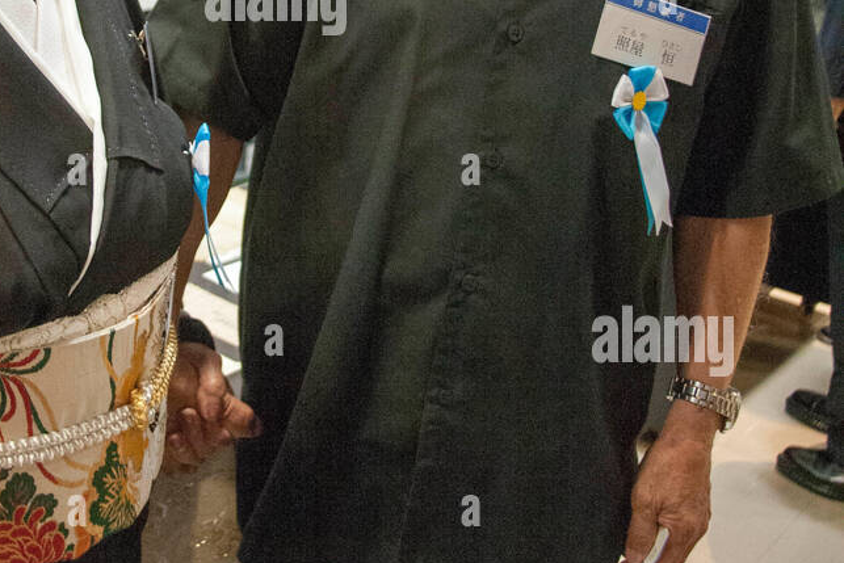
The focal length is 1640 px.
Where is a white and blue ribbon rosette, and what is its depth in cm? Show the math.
Location: (204, 193)
Edges: (197, 127), (225, 289)
Apparent size = sqrt((225 - 197)^2 + (289 - 127)^2) = 164 px
True size ≈ 13.3 cm
Distance = focal length * true size / apparent size = 1640 * 13.3 / 164 = 133.0 cm
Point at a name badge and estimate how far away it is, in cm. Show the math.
Location: (649, 33)
Edges: (600, 15), (700, 51)
Apparent size = sqrt((700 - 600)^2 + (51 - 15)^2) = 106 px
True size ≈ 8.0 cm
Distance = focal length * true size / apparent size = 1640 * 8.0 / 106 = 123.8 cm
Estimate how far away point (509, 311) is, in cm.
124.5
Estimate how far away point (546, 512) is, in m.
1.27
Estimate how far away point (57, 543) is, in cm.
113.3
